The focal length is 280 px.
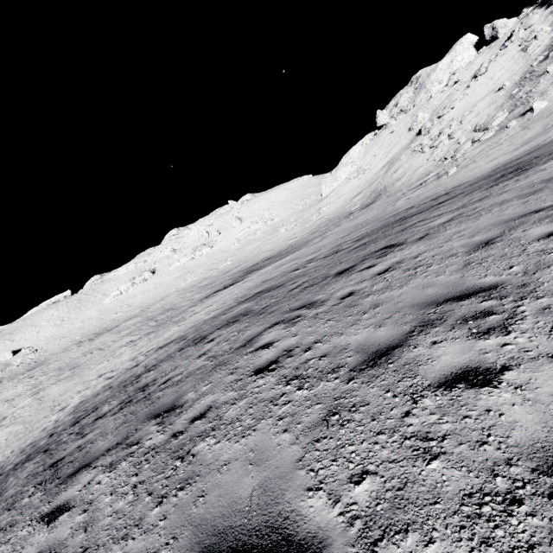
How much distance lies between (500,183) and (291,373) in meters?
12.6

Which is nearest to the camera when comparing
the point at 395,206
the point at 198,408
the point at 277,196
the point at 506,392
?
the point at 506,392

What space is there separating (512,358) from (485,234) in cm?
486

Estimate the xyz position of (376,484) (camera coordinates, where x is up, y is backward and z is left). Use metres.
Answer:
(-1.62, -2.16, -0.78)

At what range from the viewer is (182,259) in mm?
65562

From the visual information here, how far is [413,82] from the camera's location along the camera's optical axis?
5216 centimetres

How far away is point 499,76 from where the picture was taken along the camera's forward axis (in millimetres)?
30828

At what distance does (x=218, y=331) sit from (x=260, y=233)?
5065cm

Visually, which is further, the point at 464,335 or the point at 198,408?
the point at 198,408

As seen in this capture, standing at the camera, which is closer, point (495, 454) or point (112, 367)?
point (495, 454)

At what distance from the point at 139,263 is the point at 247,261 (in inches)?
1783

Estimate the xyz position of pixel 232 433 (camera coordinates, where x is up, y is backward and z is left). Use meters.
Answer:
(-2.12, -3.75, 0.60)

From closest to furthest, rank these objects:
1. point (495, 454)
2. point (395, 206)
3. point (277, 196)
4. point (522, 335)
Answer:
point (495, 454) < point (522, 335) < point (395, 206) < point (277, 196)

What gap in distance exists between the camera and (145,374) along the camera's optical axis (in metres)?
10.6

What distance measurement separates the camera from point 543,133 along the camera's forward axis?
56.9 feet

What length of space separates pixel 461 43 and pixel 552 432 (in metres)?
60.8

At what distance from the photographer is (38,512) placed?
169 inches

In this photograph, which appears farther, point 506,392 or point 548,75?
point 548,75

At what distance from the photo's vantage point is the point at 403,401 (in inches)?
110

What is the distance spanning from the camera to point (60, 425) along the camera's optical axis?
1266cm

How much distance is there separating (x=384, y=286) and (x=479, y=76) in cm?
4480

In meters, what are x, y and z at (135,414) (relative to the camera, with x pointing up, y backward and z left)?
(-3.33, -6.68, 3.41)

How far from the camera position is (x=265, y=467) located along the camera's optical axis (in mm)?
2854
